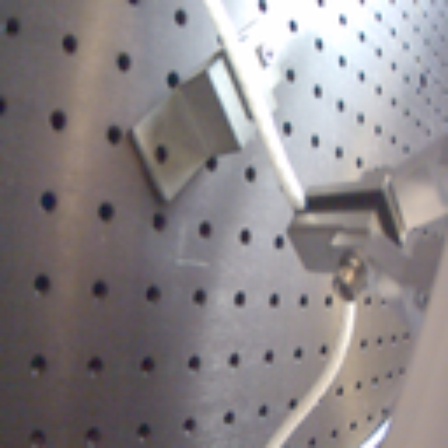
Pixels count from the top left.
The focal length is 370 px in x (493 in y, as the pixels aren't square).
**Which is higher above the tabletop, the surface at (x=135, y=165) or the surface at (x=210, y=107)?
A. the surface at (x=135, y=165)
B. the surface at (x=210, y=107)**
B

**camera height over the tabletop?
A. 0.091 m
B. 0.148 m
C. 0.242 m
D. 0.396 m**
B

